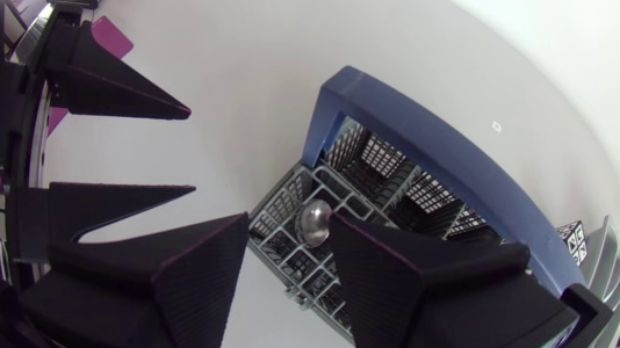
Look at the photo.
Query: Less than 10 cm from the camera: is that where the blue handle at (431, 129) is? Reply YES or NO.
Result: YES.
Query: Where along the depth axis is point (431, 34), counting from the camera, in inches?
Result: 15.4
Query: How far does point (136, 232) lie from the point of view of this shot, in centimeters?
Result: 26.7
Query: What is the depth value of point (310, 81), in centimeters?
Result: 34.3
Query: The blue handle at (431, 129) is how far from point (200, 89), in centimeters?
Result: 33.9
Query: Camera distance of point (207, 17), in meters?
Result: 0.392
